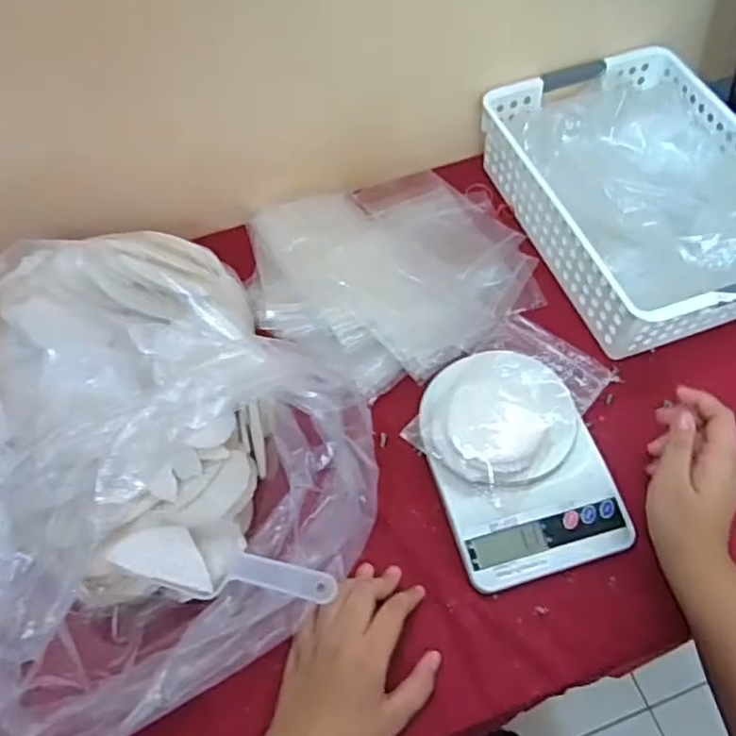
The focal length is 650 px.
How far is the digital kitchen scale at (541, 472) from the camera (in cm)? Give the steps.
Edge pixels: (478, 352), (556, 573)
Actual size ≈ 18.2 cm
Size in the image = √((556 - 478)² + (573 - 352)²) = 234 px
Distance from the camera = focal length × actual size / size in the image = 650 × 18.2 / 234 = 50.6 cm
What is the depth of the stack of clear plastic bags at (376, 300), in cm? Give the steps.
Edge pixels: (250, 294), (540, 294)
Actual size ≈ 27.3 cm
Size in the image = 540 - 250 = 290 px
Distance from the camera = focal length × actual size / size in the image = 650 × 27.3 / 290 = 61.2 cm
